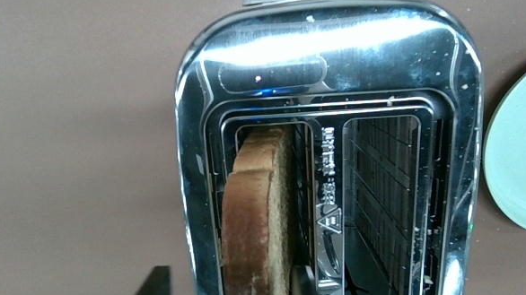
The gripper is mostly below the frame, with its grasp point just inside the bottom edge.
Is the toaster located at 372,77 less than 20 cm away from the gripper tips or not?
Yes.
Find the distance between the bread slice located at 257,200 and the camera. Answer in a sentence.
The distance from the camera to the bread slice located at 257,200 is 13.9 cm.
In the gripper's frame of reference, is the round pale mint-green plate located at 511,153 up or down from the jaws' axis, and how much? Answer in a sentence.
For the arm to point straight at the round pale mint-green plate located at 511,153, its up/down shift in the gripper's own frame is 4.3 cm up.
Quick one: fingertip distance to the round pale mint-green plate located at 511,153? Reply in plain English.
Distance from the fingertips to the round pale mint-green plate located at 511,153: 33.1 cm.
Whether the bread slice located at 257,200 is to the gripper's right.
Yes.
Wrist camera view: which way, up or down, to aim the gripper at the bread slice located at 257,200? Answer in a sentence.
The gripper, to aim squarely at the bread slice located at 257,200, must move in the image up.
